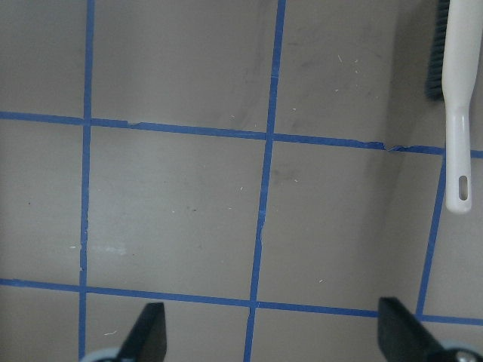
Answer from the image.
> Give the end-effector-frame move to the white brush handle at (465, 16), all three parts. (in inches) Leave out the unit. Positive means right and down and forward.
+9.1, -8.5, +9.9
